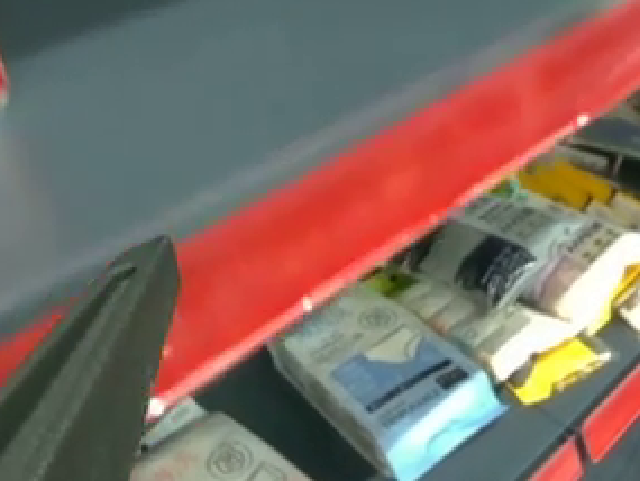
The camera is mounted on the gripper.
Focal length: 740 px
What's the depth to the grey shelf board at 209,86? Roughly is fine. 29 cm.
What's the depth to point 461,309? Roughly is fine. 70 cm.
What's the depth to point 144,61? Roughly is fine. 32 cm.
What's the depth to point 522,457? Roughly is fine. 62 cm.
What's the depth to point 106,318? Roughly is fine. 11 cm.
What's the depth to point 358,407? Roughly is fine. 62 cm.
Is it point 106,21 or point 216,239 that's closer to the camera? Point 216,239.
